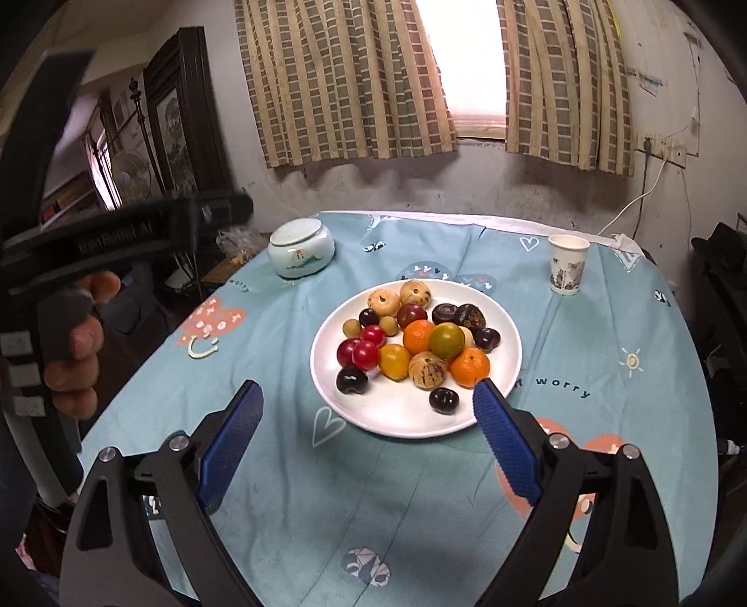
Prompt: For a grab at the centre of this view, which way should the robot correct to get the paper cup, right or left?
Response: right

Prompt: In normalised coordinates running from -1 at the right edge to +1 at the left edge, is the paper cup's horizontal coordinate negative or positive?
Response: negative

